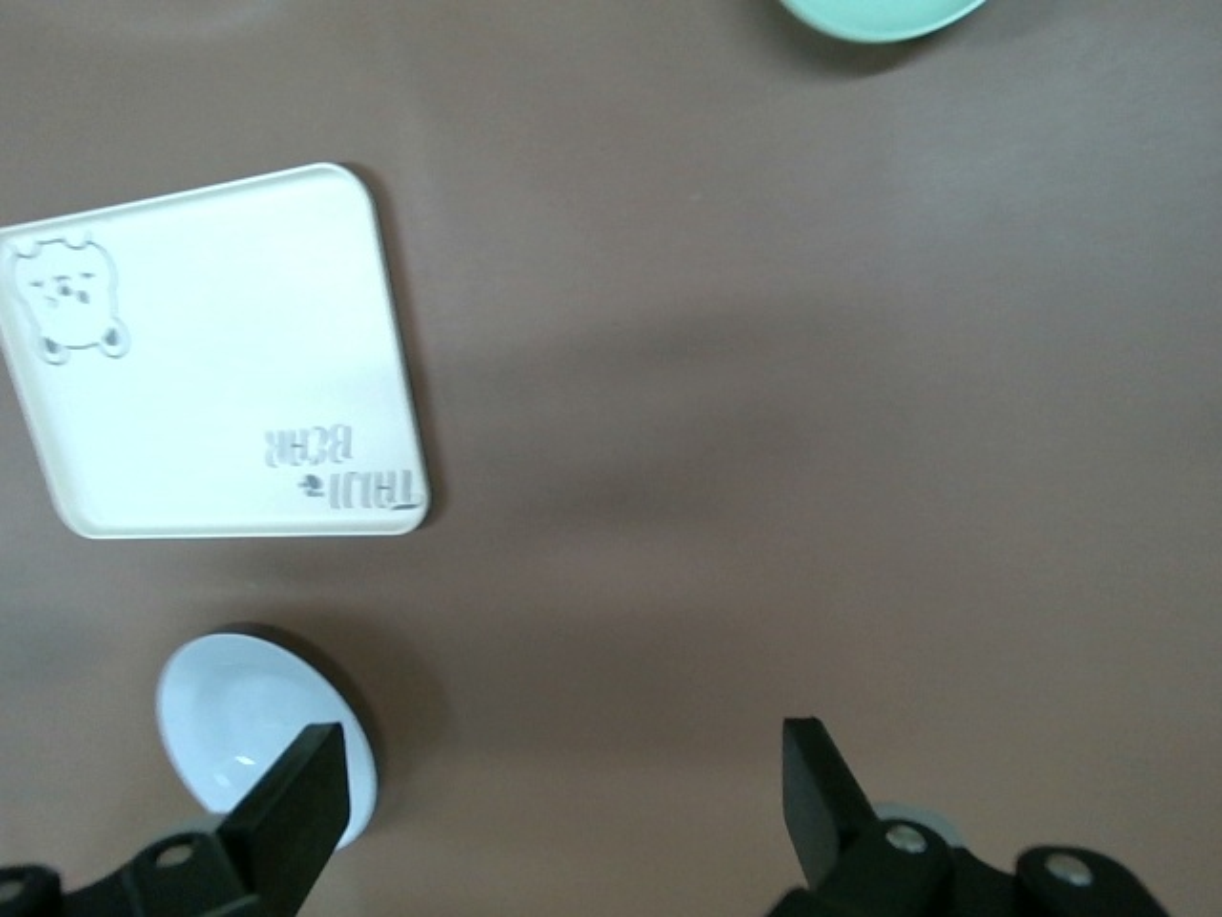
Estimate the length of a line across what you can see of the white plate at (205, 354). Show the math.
Physical size ≈ 26.8 cm
Opposite edges: (172, 195), (239, 534)
Size in the image = √((239 − 172)² + (534 − 195)²) = 346 px
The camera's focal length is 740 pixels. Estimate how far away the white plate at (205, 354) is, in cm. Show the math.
Distance from the camera = focal length × physical size / size in the image = 740 × 26.8 / 346 = 57.3 cm
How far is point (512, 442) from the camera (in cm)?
52.1
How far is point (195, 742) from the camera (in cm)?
66.9
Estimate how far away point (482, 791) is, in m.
0.620
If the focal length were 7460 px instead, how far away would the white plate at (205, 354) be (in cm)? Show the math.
Distance from the camera = focal length × physical size / size in the image = 7460 × 26.8 / 346 = 577.8 cm
